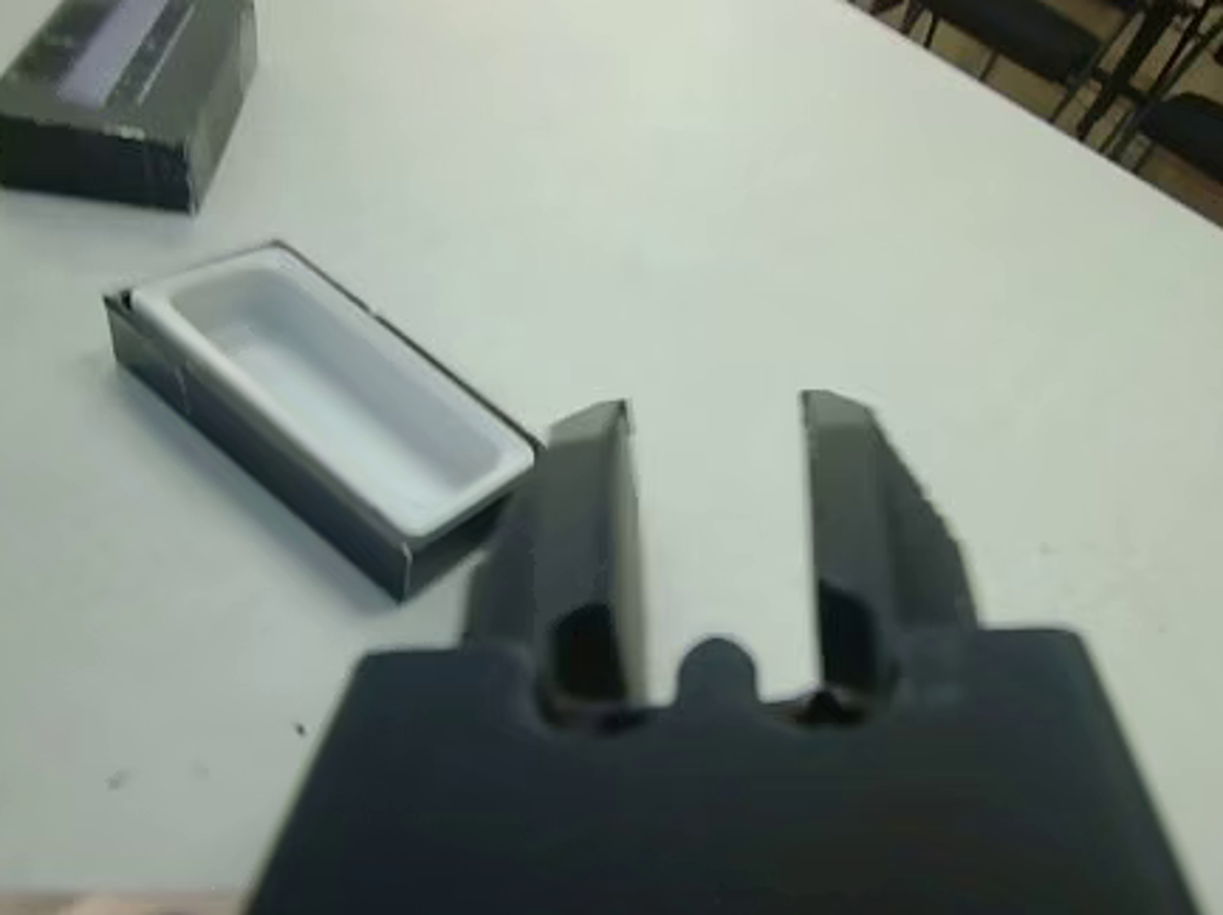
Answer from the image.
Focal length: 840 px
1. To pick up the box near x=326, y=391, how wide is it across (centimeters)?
~5.0 centimeters
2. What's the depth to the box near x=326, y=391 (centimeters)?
~22.7 centimeters
